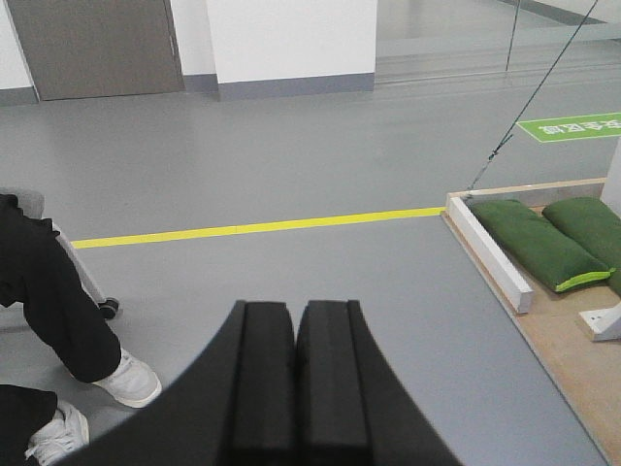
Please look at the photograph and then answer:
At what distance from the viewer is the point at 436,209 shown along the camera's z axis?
1.801 meters

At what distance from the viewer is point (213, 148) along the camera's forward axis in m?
2.386

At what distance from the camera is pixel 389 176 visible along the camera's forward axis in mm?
2036

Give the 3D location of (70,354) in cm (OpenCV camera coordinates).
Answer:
(-48.4, 30.2, 102.7)

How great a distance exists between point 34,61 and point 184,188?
170.3cm

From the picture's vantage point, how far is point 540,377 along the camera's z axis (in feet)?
3.785

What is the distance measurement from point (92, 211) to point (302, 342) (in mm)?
2008

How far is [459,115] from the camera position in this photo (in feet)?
8.405

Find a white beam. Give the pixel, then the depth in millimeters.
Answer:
(486,252), 1452 millimeters

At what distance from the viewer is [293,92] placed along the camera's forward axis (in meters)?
2.958

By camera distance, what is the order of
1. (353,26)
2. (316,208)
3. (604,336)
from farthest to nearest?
1. (353,26)
2. (316,208)
3. (604,336)

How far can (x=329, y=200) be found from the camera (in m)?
1.900

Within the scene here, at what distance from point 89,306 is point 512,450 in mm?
927

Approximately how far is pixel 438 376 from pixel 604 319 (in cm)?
44.7

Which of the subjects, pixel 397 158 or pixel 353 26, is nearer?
pixel 397 158

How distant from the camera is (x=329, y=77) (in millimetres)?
2929

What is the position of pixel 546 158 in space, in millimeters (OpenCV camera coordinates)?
(1084, -235, 2112)

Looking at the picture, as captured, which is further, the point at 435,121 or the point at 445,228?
the point at 435,121
